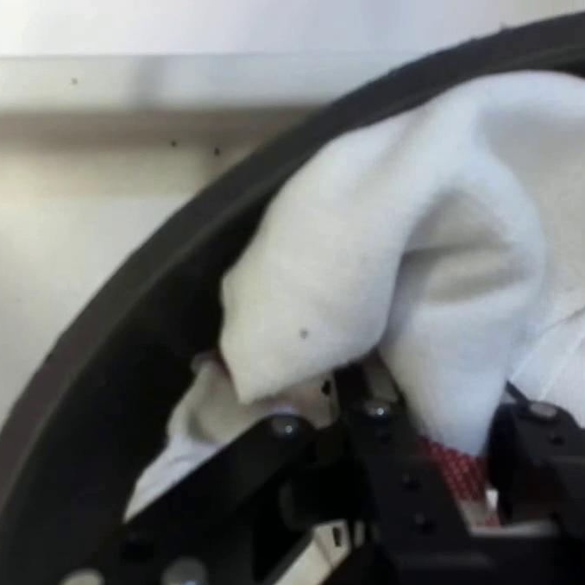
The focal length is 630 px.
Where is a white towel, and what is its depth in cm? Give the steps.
Pixel: (477, 238)
Opposite edges: (445, 444), (529, 71)
Size in pixels = √((529 − 445)² + (444 − 71)²) = 382 px
True size ≈ 7.7 cm
Depth = focal length × true size ÷ size in pixels = 630 × 7.7 ÷ 382 = 12.7 cm
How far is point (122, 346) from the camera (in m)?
0.132
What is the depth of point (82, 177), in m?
0.173
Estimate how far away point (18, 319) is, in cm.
17.7
